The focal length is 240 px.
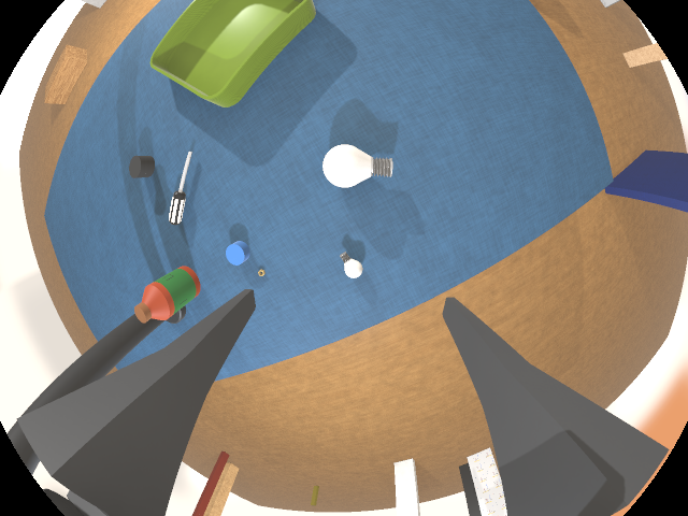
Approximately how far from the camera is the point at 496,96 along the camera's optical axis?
9.87 inches

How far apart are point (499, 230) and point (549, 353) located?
158.9cm

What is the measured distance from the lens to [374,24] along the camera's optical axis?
232mm

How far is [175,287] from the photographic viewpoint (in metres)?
0.322

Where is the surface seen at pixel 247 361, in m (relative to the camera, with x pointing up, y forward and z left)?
(-0.216, 0.433, 0.201)

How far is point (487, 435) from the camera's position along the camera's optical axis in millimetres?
1415

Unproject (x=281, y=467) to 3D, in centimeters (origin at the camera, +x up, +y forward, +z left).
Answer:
(-224.9, 178.0, 67.6)

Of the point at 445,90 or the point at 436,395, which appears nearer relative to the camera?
the point at 445,90

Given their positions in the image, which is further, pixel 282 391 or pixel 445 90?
pixel 282 391

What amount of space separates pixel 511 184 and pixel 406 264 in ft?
0.702

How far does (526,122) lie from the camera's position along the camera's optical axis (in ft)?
0.839

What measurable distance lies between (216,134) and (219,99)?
65mm

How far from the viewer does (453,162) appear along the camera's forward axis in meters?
0.293

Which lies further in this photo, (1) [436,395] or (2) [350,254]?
(1) [436,395]

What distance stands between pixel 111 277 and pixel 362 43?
769 millimetres

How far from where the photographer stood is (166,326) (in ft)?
1.422

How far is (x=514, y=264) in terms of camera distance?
3.133 feet

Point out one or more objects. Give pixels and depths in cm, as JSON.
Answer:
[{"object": "screwdriver", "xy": [178, 198], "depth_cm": 31.7}, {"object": "bin", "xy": [228, 44], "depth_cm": 24.7}, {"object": "bottle", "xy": [168, 295], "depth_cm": 30.1}, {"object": "bulb", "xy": [353, 166], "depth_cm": 25.8}, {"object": "cylinder", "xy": [238, 253], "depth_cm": 33.8}]
